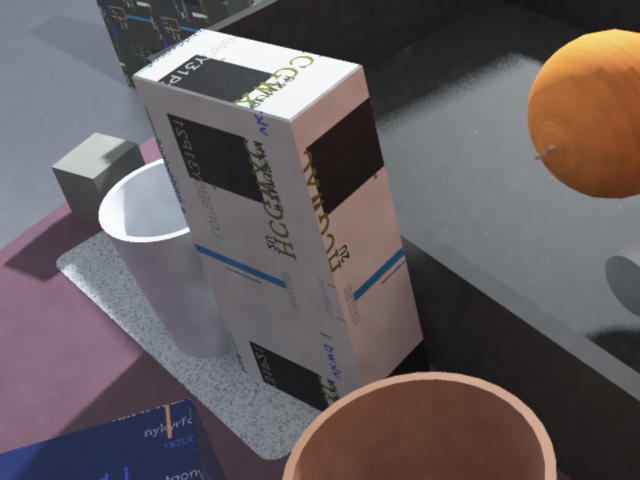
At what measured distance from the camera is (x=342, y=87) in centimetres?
36.4

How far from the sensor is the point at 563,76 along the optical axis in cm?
42.9

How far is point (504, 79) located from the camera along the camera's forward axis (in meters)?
0.647

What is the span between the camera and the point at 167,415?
15.11 inches

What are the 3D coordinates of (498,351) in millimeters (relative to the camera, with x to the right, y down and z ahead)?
(69, 43, 408)

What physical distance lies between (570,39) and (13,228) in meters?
1.350

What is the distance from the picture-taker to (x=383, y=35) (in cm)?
69.2

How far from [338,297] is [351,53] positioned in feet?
1.052

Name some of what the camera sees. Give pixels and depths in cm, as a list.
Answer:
- cube [95, 172]: 60.0 cm

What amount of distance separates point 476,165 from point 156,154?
21.3 cm

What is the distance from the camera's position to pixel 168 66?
40.1 cm

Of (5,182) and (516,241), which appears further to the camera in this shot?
(5,182)

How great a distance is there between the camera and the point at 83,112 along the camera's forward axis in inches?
82.86

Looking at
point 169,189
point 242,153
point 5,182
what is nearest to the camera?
point 242,153

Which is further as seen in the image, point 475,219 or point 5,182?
point 5,182

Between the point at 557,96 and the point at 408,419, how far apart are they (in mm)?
168

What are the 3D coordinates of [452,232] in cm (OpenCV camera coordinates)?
(6.8, -0.4, 54.1)

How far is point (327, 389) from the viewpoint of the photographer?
449mm
